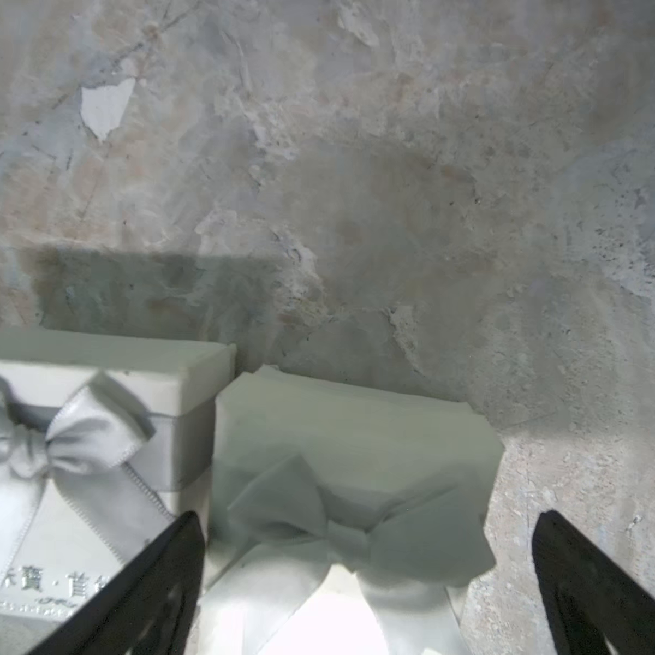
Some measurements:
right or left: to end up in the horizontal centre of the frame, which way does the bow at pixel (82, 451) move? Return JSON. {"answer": "right"}
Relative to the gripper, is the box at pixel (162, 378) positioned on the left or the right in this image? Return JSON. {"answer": "left"}
